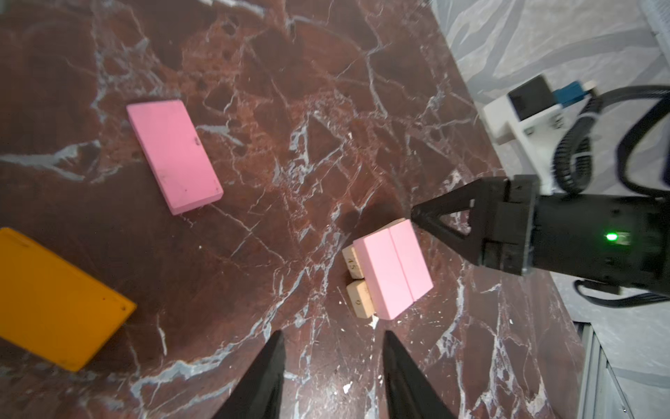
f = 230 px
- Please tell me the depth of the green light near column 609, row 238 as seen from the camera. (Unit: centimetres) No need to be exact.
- It's about 15 centimetres away.
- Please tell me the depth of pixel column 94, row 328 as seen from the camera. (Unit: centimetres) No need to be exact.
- It's about 10 centimetres away.
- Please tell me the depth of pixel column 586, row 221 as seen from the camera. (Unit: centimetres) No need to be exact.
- It's about 15 centimetres away.
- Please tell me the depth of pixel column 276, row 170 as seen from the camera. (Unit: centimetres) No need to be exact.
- It's about 19 centimetres away.
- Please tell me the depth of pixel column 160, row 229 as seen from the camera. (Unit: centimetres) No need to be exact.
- It's about 14 centimetres away.
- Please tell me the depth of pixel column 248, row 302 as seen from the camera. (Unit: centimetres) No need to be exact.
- It's about 15 centimetres away.
